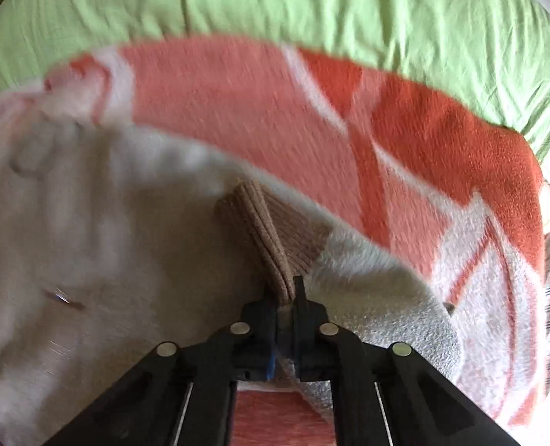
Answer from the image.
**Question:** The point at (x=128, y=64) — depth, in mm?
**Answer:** Around 197 mm.

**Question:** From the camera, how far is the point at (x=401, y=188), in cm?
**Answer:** Roughly 18.1 cm.

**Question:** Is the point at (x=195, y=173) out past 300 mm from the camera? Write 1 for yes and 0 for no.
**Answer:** 0

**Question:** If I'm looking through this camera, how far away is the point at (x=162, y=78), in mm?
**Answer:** That's 205 mm.

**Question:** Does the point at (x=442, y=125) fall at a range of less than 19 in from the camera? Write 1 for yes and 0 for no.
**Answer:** 1

